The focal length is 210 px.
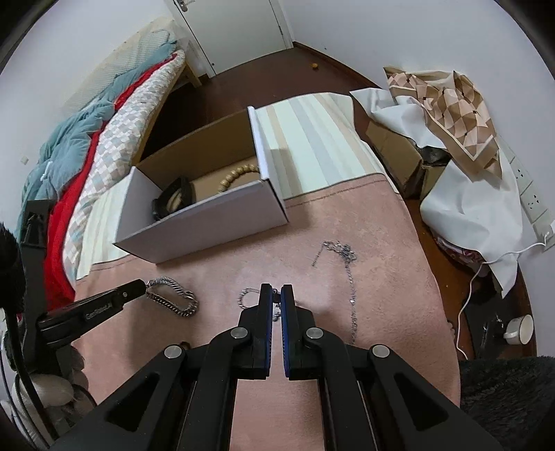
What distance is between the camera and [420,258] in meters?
0.162

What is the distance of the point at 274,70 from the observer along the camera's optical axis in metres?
1.361

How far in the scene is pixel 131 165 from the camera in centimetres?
54.0

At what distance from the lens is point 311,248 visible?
0.648 feet

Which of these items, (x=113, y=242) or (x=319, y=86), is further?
(x=319, y=86)

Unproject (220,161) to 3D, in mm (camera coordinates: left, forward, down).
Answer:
(74, 267, -100)

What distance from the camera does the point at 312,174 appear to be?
0.233 m

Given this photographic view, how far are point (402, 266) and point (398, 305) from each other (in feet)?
0.113

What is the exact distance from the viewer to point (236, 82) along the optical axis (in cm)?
142.9

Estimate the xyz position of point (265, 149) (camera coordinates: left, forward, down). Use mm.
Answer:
(10, 183, -79)

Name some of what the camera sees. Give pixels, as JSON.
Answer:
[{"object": "mug", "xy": [519, 330]}, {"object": "long thin necklace", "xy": [350, 278]}, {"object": "chain", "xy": [173, 305]}, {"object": "wall socket", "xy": [531, 201]}, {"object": "thin silver bracelet", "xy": [243, 298]}]

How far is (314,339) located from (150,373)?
0.057 meters

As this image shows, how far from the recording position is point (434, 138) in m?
0.467

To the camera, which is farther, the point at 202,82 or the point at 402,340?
the point at 202,82

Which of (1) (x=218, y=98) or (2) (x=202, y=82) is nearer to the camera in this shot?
(1) (x=218, y=98)

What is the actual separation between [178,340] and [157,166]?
22.1 cm

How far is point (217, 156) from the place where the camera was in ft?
0.853

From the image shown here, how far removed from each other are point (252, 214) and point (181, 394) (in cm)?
15.6
